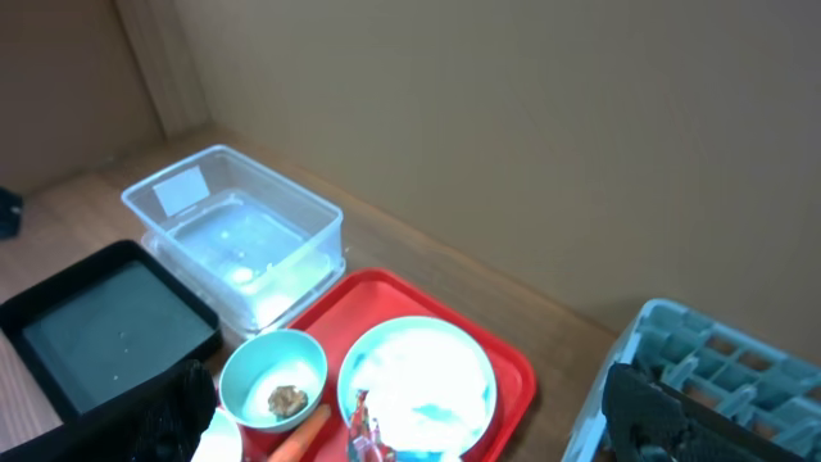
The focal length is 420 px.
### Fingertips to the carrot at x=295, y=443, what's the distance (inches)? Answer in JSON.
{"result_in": 15.9}

